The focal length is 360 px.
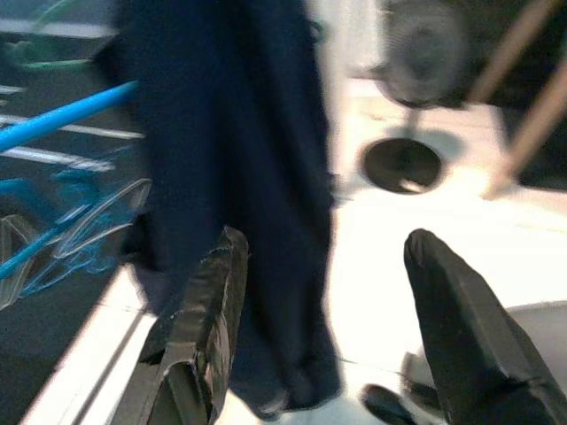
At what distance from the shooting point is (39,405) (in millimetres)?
845

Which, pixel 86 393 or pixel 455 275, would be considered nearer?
pixel 455 275

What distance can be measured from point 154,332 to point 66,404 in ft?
3.32

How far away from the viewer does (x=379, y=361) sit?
2.855ft

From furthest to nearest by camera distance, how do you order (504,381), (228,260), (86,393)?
(86,393) > (228,260) > (504,381)

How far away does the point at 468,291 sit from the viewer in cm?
7.3

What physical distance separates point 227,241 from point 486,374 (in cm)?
6.2

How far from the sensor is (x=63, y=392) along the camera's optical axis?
85.9 cm

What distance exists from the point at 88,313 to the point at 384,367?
0.78m

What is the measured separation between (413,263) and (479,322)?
0.03 metres

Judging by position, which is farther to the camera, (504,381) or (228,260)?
(228,260)

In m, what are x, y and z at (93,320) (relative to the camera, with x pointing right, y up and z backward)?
(-0.515, -0.290, -0.957)

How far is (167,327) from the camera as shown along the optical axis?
0.226ft

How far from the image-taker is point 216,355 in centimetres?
7.2

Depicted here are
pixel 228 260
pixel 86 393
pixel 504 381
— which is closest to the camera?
pixel 504 381

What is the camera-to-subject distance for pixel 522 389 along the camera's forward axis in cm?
6.0

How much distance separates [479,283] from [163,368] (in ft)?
0.21

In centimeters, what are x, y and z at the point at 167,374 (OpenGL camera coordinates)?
(-2.0, -2.8, -6.1)

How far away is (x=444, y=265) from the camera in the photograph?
0.269 ft

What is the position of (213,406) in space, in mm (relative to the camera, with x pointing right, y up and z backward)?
(-15, -40, -74)

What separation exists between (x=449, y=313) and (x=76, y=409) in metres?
1.02

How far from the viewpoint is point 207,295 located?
7.5cm
